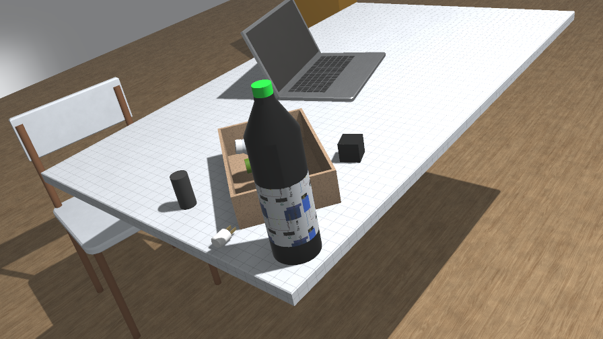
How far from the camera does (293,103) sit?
4.799ft

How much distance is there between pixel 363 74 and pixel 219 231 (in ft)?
2.400

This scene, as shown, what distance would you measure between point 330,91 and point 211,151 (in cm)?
37.4

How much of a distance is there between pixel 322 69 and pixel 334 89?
0.536 feet

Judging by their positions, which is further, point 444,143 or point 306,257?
point 444,143

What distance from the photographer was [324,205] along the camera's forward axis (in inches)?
40.40

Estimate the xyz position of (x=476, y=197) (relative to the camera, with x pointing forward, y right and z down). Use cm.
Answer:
(246.9, 80.3, 12.8)

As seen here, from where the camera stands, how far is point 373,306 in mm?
2010

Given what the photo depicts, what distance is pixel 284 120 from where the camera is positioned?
788 millimetres

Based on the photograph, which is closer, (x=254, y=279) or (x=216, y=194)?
(x=254, y=279)

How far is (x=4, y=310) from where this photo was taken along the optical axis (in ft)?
7.686

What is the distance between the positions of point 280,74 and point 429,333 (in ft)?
3.399

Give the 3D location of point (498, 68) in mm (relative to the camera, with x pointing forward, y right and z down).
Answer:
(1431, 525, -268)

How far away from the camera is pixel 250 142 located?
795mm

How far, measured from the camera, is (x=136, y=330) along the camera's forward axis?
205.6 centimetres

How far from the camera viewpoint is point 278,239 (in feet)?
2.882

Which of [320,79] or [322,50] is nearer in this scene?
[320,79]

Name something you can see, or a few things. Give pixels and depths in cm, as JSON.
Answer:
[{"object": "laptop", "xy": [303, 60], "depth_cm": 163.5}, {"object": "plug", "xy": [222, 237], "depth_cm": 96.8}, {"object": "cube", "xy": [351, 148], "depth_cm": 113.0}, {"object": "bottle", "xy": [281, 178], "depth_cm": 81.2}]
